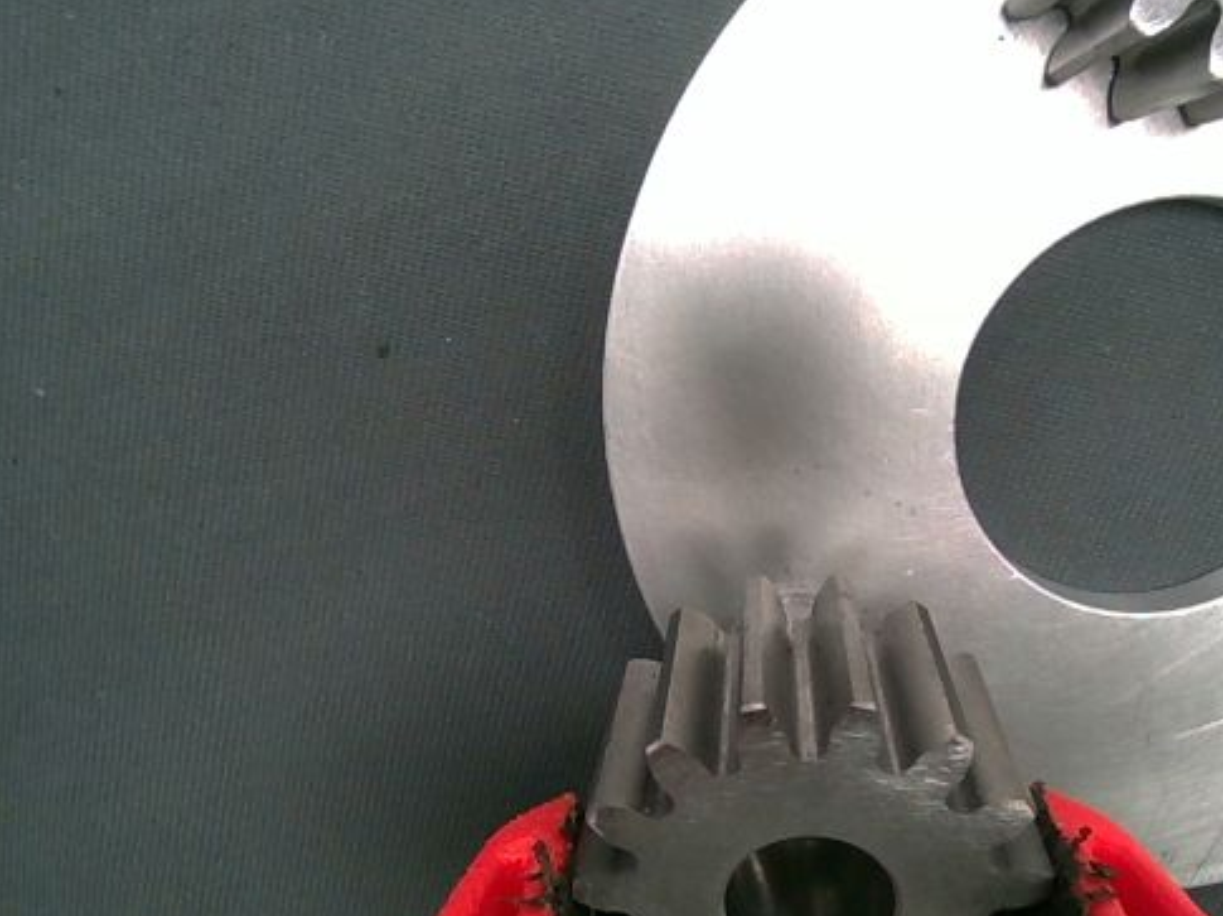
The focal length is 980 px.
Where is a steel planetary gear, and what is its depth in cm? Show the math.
Pixel: (810, 833)
Endpoints: (601, 768), (1039, 895)
Span in pixels = √((1039 − 601)² + (895 − 768)²) = 456 px
Actual span ≈ 4.0 cm
Depth = focal length × actual span / span in pixels = 980 × 4.0 / 456 = 8.6 cm
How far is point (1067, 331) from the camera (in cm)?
12.1
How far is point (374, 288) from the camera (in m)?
0.12
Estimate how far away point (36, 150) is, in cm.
12.1
